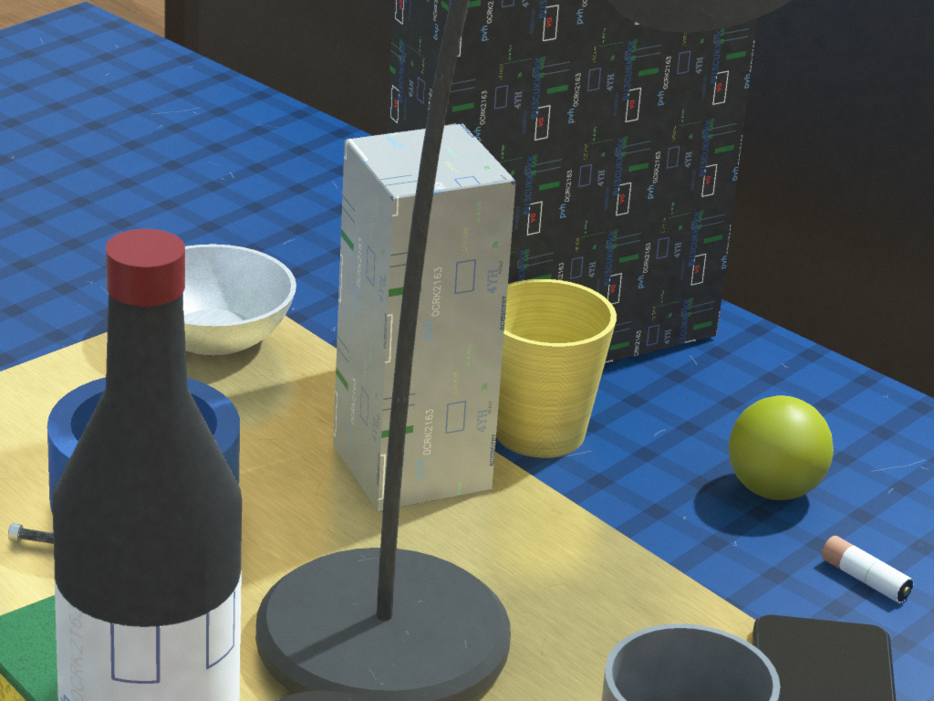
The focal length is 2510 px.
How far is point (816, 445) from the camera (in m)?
1.345
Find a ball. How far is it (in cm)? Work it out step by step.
Location: (781, 447)
Opposite edges: (729, 448), (833, 448)
Span in the image = 833 − 729 = 104 px
Actual span ≈ 5.6 cm
Distance = focal length × actual span / span in the image = 2510 × 5.6 / 104 = 135.2 cm
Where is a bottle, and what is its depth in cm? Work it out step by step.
Location: (147, 509)
Opposite edges: (67, 465), (228, 465)
Span in the image = 228 − 67 = 161 px
Actual span ≈ 6.4 cm
Distance = focal length × actual span / span in the image = 2510 × 6.4 / 161 = 99.8 cm
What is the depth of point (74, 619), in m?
1.010
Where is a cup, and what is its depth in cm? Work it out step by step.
Location: (551, 373)
Opposite edges: (549, 457), (563, 281)
Span in the image = √((563 − 549)² + (457 − 281)²) = 177 px
Actual span ≈ 9.9 cm
Distance = focal length × actual span / span in the image = 2510 × 9.9 / 177 = 140.4 cm
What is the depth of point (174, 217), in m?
1.612
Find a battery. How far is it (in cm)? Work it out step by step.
Location: (867, 569)
Opposite edges: (824, 544), (910, 593)
Span in the image = √((910 − 824)² + (593 − 544)²) = 99 px
Actual span ≈ 5.3 cm
Distance = focal length × actual span / span in the image = 2510 × 5.3 / 99 = 134.4 cm
